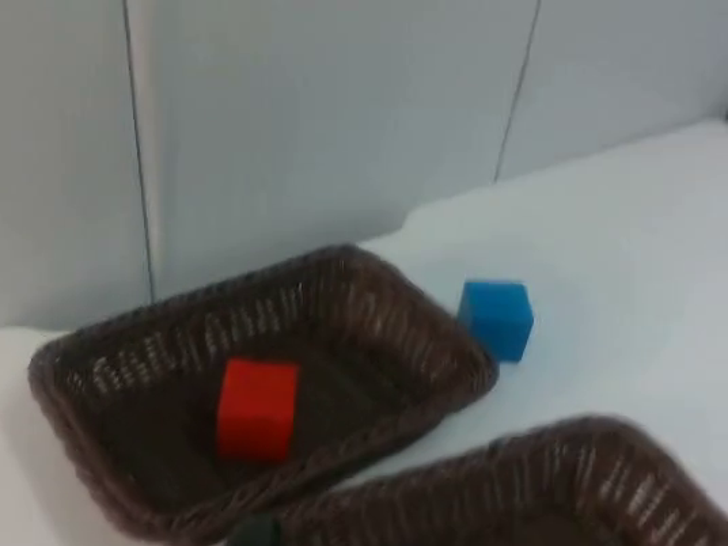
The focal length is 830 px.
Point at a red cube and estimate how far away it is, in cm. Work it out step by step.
Pixel: (258, 393)
Edge pixels: (251, 459), (261, 363)
Apparent span = sqrt((261 - 251)^2 + (459 - 363)^2) = 97 px
Actual span: about 6.5 cm
Distance = focal length * actual span / apparent span = 830 * 6.5 / 97 = 55.6 cm
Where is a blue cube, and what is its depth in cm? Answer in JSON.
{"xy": [497, 315], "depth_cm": 65.5}
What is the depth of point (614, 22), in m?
0.837
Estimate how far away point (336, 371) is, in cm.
64.3
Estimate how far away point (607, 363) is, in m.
0.692
